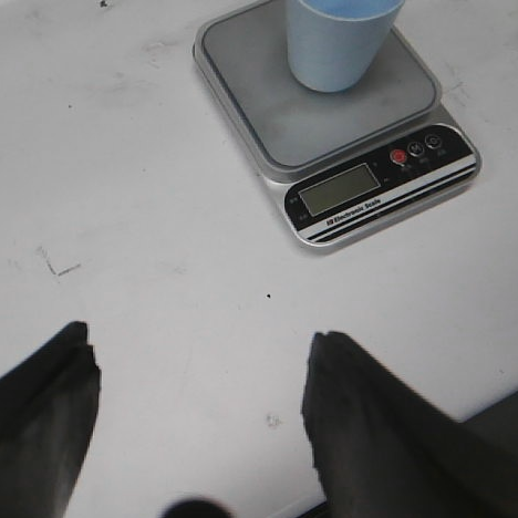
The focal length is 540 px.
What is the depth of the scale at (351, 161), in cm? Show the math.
Actual size ≈ 14.5 cm
Edges: (251, 153), (419, 59)
Size in the image = √((419 - 251)² + (153 - 59)²) = 193 px
Distance = focal length × actual size / size in the image = 540 × 14.5 / 193 = 40.6 cm
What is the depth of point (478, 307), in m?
0.365
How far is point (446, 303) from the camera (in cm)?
36.7
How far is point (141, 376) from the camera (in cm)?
35.5
